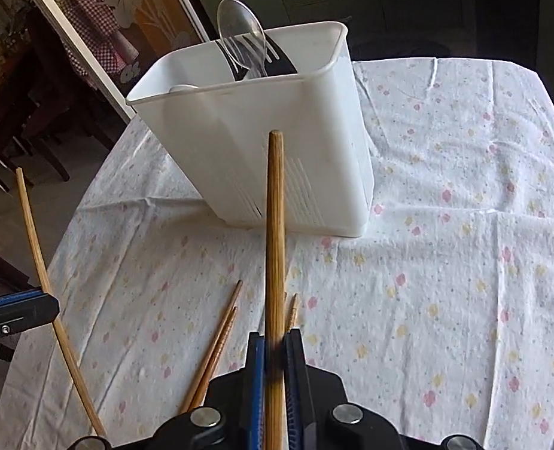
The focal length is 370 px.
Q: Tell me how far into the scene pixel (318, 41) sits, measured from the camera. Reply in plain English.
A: Close to 20.9cm.
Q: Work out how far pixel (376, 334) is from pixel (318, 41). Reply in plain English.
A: 19.8cm or so.
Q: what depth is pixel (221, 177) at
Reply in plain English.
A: Maybe 27.1cm.
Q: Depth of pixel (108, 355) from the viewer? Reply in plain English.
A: Roughly 30.4cm from the viewpoint.
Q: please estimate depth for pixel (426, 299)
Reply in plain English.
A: Depth: 24.5cm.
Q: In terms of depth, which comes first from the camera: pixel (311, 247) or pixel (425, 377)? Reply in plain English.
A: That would be pixel (425, 377).
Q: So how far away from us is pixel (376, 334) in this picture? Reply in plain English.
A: The depth is 24.3cm.
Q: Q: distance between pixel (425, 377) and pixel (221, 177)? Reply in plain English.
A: roughly 20.2cm
